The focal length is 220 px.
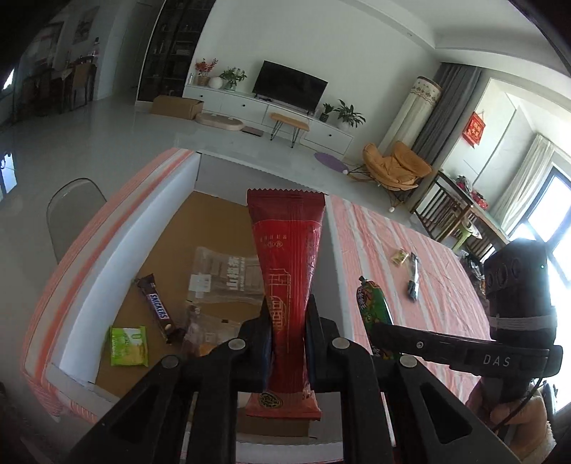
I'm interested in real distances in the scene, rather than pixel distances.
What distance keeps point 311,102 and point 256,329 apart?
120.35 inches

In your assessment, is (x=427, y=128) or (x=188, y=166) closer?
(x=188, y=166)

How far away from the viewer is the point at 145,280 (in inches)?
12.12

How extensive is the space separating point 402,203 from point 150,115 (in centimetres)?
354.2

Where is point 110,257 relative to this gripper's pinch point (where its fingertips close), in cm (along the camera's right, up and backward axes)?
(-23.3, 2.0, -8.9)

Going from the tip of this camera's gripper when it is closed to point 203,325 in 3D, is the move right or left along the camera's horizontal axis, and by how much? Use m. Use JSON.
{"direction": "left", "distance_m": 0.124}

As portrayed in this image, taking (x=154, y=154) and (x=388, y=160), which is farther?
(x=388, y=160)

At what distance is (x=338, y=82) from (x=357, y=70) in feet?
1.062

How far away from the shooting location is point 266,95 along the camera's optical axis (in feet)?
7.841

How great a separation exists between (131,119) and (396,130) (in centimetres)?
346.8

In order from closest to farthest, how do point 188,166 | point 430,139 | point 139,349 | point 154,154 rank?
point 139,349, point 188,166, point 154,154, point 430,139

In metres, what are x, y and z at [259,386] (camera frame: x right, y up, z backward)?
(-0.010, -0.048, -0.064)

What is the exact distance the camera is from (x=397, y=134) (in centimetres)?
242.5

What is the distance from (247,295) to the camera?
36.8cm

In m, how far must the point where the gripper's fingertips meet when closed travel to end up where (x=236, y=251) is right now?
0.318

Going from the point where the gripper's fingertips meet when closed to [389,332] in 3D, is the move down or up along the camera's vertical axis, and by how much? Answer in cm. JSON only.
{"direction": "down", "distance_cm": 3.3}

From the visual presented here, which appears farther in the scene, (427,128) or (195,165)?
(427,128)

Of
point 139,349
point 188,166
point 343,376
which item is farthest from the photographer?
point 188,166

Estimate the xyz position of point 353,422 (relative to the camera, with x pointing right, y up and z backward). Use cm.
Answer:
(1.8, -4.8, -4.4)

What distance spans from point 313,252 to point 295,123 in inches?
106.87

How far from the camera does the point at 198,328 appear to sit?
0.926ft

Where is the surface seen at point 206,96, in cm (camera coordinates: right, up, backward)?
(-106.5, 194.1, -223.7)

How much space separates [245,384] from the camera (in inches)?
2.54

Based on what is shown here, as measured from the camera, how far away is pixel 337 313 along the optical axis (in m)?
0.310

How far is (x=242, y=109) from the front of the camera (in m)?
2.377

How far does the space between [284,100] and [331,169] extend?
1.140 metres

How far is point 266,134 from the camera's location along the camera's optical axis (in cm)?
258.0
